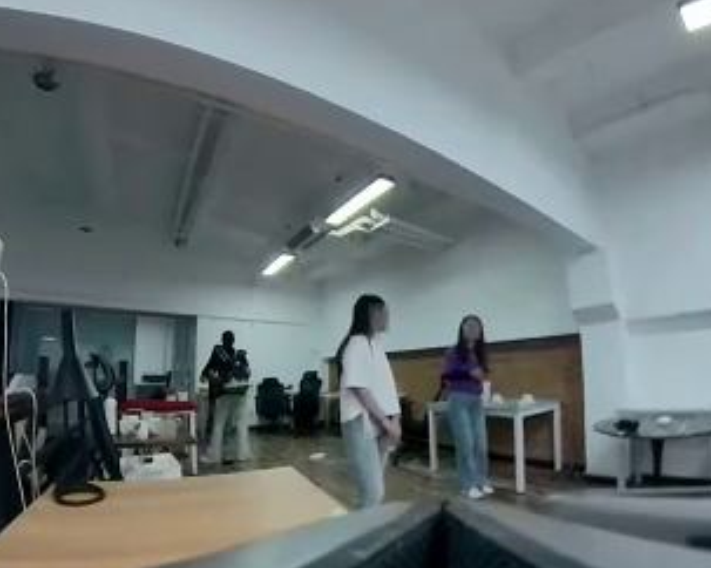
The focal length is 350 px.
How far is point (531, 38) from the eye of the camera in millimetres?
2095

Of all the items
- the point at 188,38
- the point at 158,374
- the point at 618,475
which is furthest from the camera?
the point at 158,374

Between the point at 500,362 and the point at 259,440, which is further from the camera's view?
the point at 259,440

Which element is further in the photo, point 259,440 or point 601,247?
point 259,440

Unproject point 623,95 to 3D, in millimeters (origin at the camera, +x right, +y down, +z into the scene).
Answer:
(2107, -1655, 2259)

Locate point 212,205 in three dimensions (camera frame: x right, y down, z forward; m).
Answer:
(-1.926, -1.062, 4.750)

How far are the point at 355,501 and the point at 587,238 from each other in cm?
291.9

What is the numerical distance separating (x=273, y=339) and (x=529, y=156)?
492.5 centimetres

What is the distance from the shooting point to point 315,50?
139.0cm

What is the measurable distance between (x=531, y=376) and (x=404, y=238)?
2196mm

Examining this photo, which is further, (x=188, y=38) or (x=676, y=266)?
(x=676, y=266)

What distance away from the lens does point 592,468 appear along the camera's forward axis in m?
2.40

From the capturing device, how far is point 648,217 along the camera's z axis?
2360 mm

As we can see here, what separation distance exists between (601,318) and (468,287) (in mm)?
1678

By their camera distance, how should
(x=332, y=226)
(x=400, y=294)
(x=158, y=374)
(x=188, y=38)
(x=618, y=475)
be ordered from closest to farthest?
1. (x=188, y=38)
2. (x=618, y=475)
3. (x=332, y=226)
4. (x=400, y=294)
5. (x=158, y=374)

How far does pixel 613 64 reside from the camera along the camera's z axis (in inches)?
80.29

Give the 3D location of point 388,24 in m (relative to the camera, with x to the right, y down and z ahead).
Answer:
(0.120, -1.368, 1.678)

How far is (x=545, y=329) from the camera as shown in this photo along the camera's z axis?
316.9 centimetres

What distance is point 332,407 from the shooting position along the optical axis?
19.329ft

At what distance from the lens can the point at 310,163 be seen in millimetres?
3850

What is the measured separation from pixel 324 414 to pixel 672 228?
5.66m

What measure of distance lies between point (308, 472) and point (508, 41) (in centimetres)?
430.5

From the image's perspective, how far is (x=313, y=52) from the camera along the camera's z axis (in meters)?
1.38
